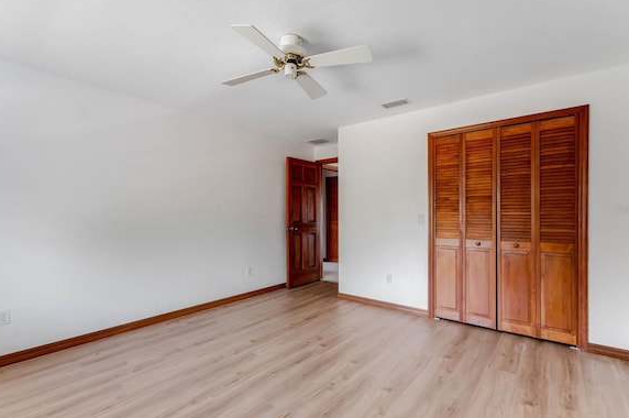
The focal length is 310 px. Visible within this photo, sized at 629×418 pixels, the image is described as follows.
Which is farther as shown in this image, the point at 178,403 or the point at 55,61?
the point at 55,61

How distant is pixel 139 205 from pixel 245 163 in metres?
1.64

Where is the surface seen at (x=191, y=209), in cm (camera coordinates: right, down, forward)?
(-155, 1, 382)

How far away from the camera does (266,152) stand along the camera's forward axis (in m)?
4.85

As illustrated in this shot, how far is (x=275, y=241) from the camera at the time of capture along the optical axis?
4993 mm

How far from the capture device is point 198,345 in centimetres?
285

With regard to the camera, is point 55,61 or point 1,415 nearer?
point 1,415

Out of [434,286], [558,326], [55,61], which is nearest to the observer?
[55,61]

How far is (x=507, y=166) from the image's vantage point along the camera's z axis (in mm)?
3222

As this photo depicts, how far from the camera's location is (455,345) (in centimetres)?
292

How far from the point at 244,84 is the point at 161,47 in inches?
32.7

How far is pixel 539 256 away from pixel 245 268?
3513 millimetres

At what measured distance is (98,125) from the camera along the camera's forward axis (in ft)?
9.84

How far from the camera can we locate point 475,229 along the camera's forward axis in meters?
3.42

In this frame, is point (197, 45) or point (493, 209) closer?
point (197, 45)

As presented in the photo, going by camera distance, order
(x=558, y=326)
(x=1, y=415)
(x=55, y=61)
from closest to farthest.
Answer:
1. (x=1, y=415)
2. (x=55, y=61)
3. (x=558, y=326)

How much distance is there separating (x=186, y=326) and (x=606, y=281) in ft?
13.2

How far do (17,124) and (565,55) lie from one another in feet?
14.9

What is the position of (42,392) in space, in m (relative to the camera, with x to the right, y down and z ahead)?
(-1.91, 1.29, 2.08)

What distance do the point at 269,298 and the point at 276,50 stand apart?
342 cm

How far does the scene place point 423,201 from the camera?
377cm

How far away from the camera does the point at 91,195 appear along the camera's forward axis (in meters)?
2.94

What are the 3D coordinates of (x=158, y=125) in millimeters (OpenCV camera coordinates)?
(-1807, -961, 3489)
